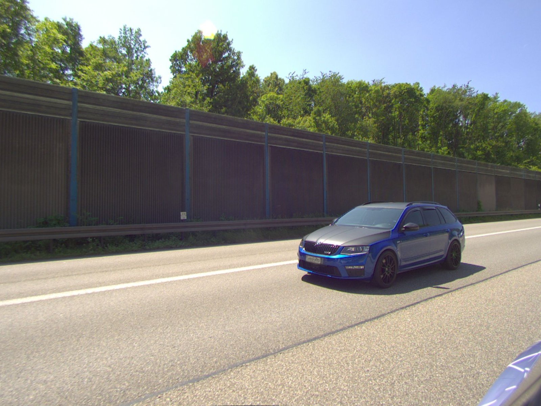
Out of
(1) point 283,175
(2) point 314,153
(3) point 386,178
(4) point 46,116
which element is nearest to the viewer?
(4) point 46,116

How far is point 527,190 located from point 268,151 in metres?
35.7

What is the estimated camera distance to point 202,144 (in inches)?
528

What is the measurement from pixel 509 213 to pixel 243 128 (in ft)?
95.3

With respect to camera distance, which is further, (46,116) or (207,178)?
(207,178)

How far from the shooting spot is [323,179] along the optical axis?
17983 mm

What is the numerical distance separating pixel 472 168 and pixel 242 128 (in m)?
24.0

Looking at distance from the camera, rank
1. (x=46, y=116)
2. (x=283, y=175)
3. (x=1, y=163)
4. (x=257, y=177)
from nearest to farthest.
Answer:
(x=1, y=163) < (x=46, y=116) < (x=257, y=177) < (x=283, y=175)

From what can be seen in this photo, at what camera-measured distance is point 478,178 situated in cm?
3043

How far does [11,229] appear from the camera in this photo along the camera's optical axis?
9.34 meters

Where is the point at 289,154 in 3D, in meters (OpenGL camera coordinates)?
(0.89, 2.28, -16.43)

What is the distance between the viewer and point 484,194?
31.0 meters

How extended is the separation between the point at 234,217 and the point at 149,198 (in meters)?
3.66

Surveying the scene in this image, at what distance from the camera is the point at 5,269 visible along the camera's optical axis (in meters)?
6.96

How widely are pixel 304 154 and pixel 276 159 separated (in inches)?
74.8

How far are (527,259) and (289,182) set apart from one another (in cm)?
961

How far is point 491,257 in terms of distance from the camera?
9.10 meters

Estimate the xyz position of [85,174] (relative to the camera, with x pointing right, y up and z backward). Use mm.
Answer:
(-6066, 909, -10648)

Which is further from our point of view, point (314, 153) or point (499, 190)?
point (499, 190)

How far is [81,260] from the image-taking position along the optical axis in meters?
8.14

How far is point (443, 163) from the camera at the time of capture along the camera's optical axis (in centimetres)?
2672

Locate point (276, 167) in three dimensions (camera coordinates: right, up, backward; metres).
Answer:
(0.24, 1.61, -15.84)

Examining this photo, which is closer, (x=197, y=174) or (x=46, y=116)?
(x=46, y=116)
